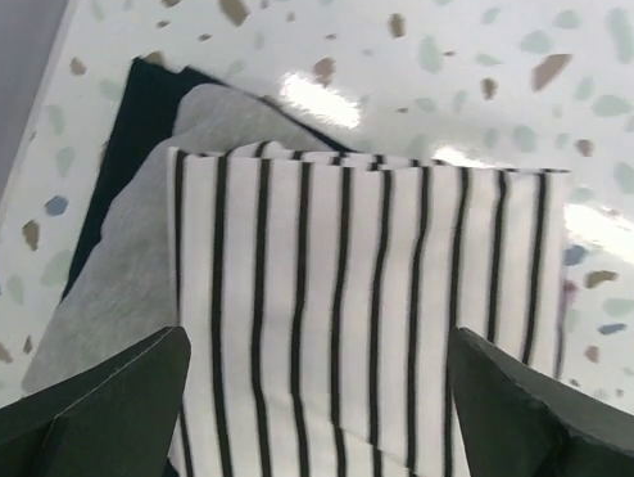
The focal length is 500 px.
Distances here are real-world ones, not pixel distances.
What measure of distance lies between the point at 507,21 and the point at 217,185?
0.631 ft

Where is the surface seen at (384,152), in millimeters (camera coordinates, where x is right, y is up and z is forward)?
(41, 52, 304)

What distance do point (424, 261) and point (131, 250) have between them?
15.4 centimetres

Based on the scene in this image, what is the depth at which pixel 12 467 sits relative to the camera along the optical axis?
0.069 meters

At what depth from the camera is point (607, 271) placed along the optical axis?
29.8cm

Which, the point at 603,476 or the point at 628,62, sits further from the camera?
the point at 628,62

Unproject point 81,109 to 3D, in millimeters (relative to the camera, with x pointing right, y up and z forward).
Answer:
(-147, 80, 321)

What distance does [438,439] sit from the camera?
0.862 feet

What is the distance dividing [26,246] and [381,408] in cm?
25.1

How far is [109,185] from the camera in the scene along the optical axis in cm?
30.1

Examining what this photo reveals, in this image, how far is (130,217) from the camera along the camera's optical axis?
0.269 m

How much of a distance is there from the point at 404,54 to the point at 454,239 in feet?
0.387

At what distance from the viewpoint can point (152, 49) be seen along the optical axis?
0.312 meters

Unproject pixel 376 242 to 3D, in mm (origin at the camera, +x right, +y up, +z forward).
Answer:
(31, -2, 256)

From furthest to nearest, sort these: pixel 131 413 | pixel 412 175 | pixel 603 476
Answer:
pixel 412 175
pixel 131 413
pixel 603 476

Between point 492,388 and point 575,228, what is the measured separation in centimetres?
23.1

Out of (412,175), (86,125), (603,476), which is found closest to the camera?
(603,476)

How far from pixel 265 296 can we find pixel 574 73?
0.220 metres

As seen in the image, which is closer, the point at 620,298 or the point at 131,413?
the point at 131,413

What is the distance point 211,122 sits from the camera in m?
0.264

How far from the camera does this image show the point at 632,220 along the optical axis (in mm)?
293

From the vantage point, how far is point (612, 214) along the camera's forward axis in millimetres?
294

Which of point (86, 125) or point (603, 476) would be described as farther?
point (86, 125)
